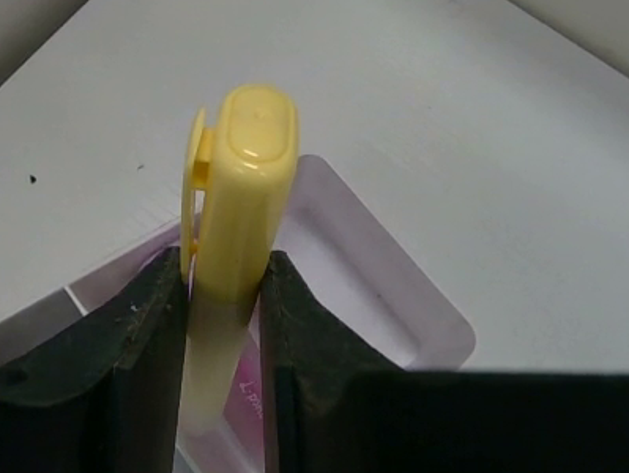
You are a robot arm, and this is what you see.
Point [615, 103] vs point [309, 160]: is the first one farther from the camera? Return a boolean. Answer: true
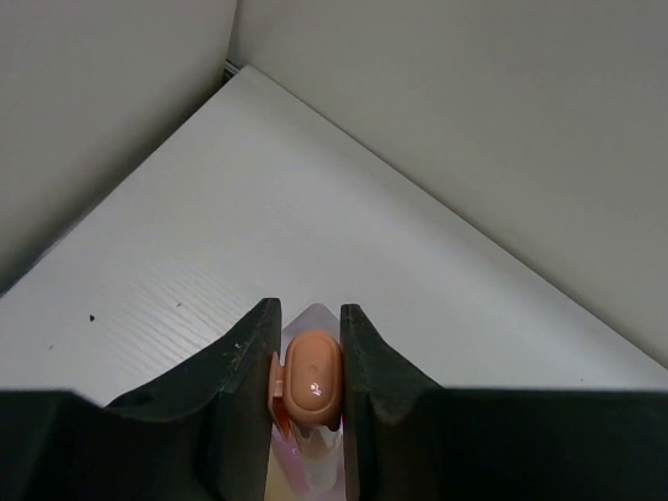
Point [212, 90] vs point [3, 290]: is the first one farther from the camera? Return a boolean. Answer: true
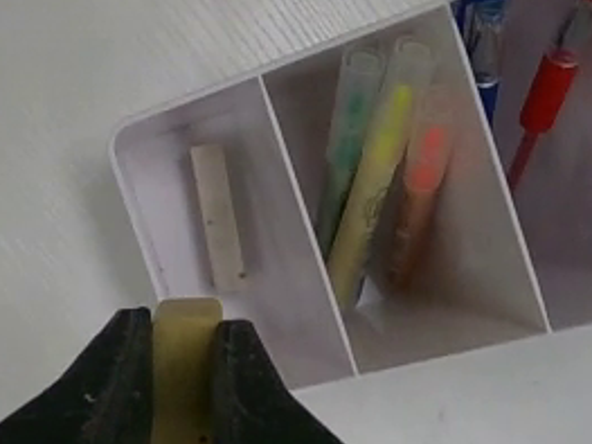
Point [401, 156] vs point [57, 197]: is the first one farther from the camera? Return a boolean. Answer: false
